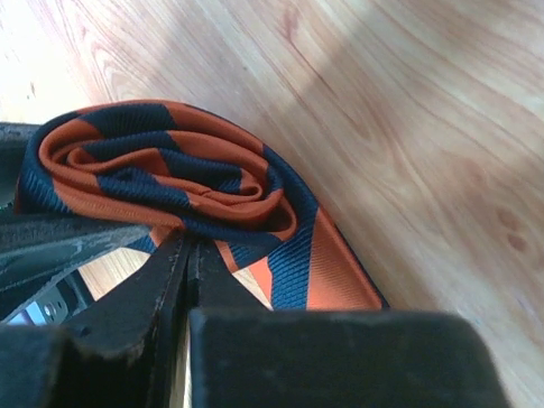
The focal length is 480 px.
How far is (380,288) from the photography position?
14.2 centimetres

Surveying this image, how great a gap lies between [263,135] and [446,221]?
0.060 m

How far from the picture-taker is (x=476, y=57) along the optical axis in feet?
0.334

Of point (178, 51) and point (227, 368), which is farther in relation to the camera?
point (178, 51)

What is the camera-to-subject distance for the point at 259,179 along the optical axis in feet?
0.465

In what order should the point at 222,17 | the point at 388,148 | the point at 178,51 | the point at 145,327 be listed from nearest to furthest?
the point at 145,327 < the point at 388,148 < the point at 222,17 < the point at 178,51

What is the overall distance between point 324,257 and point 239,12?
76 millimetres

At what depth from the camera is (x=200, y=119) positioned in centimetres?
14.0

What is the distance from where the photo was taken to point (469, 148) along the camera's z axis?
0.361ft

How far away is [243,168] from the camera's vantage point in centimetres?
14.1

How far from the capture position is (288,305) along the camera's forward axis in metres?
0.148

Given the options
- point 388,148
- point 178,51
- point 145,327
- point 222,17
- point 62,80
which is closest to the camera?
point 145,327

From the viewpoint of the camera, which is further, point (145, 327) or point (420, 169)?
point (420, 169)

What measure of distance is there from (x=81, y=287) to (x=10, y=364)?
1.102ft

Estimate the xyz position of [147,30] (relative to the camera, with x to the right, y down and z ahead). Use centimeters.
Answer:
(-4.7, -6.6, 17.5)

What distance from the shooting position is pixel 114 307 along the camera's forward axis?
0.085 metres

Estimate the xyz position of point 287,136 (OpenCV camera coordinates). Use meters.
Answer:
(0.004, -0.020, 0.145)

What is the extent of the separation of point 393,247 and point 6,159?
0.106 metres

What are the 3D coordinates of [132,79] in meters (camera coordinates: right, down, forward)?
(-0.058, -0.052, 0.193)

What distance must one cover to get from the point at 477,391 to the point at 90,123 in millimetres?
114

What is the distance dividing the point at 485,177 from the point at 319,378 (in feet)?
0.296

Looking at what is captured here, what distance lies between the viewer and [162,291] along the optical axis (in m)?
0.094

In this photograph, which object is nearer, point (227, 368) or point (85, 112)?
point (227, 368)
